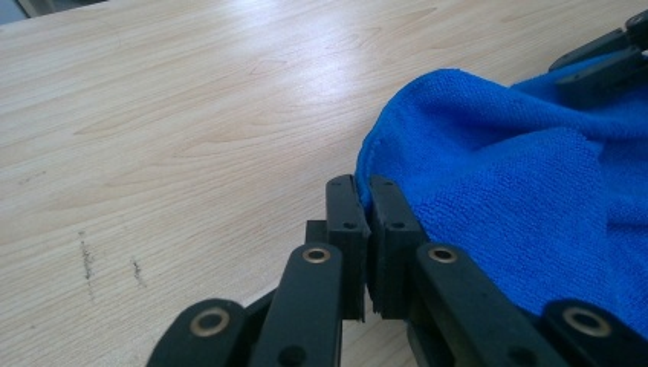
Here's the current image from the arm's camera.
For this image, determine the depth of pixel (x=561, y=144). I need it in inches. Around 5.9 in.
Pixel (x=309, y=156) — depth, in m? Close to 0.208 m.
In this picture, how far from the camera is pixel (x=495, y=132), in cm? 19.2 cm from the camera.
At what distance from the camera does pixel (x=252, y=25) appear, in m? Somewhere near 0.302 m.
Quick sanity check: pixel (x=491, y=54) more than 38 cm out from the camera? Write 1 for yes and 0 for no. 0
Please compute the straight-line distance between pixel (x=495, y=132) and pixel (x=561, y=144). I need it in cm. Roughly 4.4 cm in a straight line.
